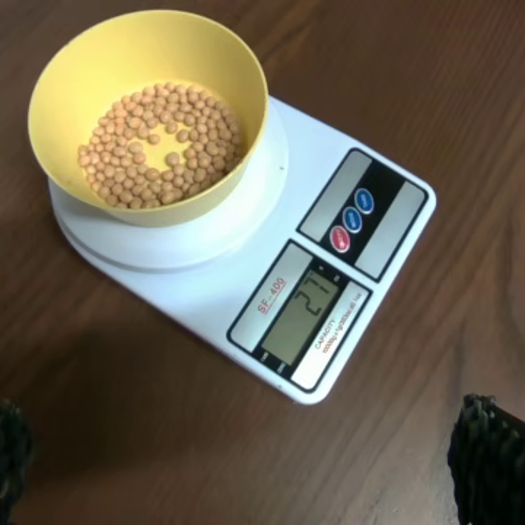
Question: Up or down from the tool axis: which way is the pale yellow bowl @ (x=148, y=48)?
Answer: up

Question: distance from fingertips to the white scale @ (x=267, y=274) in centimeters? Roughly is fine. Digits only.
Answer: 17

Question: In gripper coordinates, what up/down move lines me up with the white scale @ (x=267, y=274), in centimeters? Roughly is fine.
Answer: down 5

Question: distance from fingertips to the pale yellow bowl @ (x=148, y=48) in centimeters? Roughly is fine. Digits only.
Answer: 24

